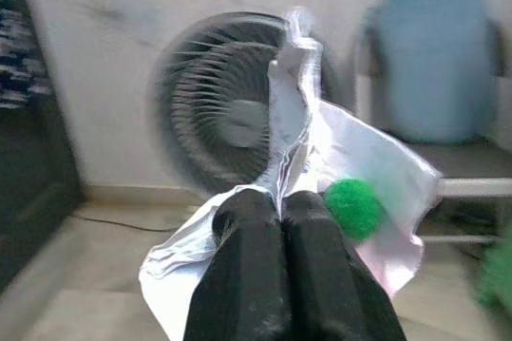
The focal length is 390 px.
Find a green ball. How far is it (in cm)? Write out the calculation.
Location: (350, 199)
Edge pixels: (339, 181), (373, 232)
Size in the image = sqrt((373 - 339)^2 + (232 - 181)^2) = 61 px
Physical size ≈ 1.9 cm
Distance from the camera = focal length * physical size / size in the image = 390 * 1.9 / 61 = 12.1 cm
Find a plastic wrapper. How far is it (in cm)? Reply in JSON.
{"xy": [320, 145], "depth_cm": 12.4}
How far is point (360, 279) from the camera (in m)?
0.07
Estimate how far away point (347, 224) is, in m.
0.12
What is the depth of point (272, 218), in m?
0.08
